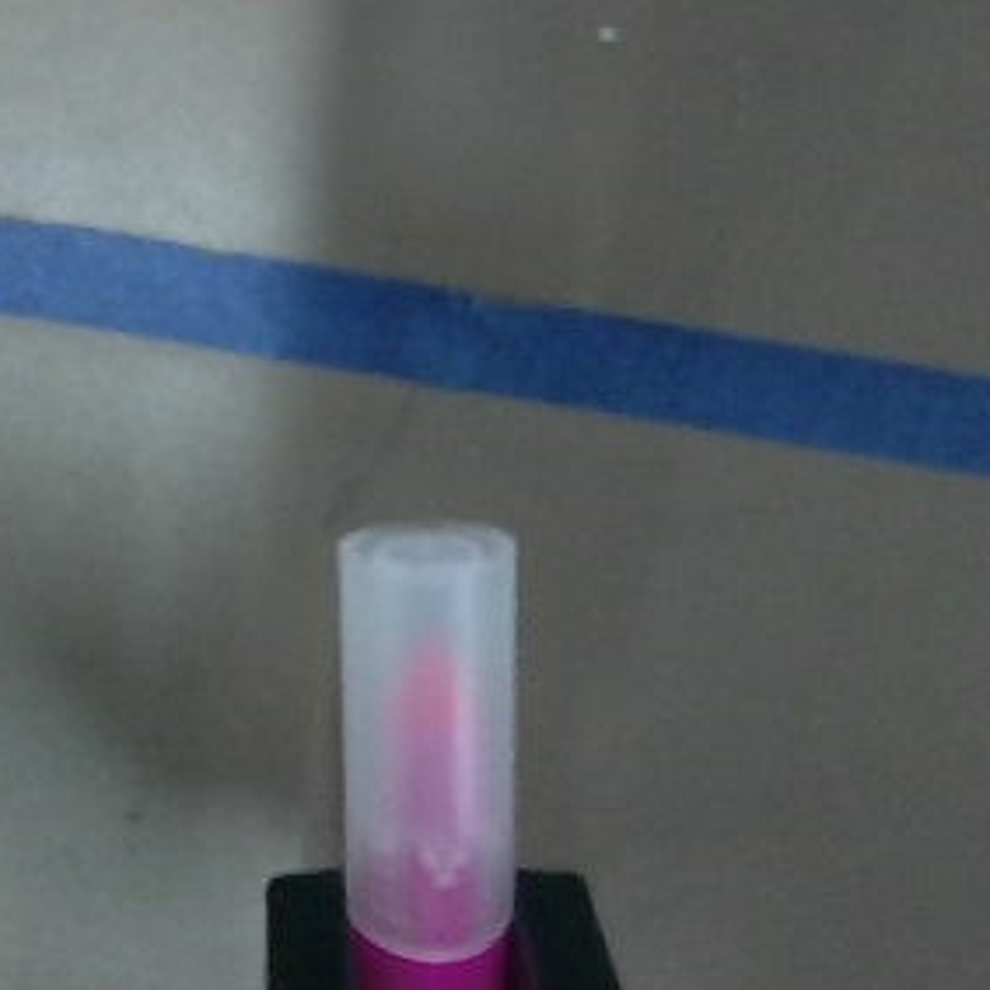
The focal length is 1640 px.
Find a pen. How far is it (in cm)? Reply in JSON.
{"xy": [425, 596], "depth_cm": 15.2}
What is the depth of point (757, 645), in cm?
18.2
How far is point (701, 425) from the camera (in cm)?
17.8
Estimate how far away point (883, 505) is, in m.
0.18
